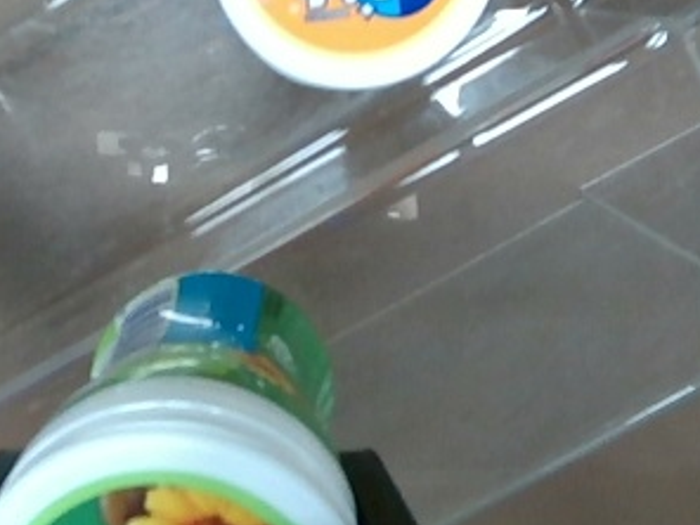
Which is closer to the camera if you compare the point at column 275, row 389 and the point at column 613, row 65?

The point at column 275, row 389 is closer to the camera.

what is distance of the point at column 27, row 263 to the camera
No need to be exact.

Depth: 14 inches.

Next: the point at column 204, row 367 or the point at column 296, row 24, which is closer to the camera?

The point at column 204, row 367 is nearer.

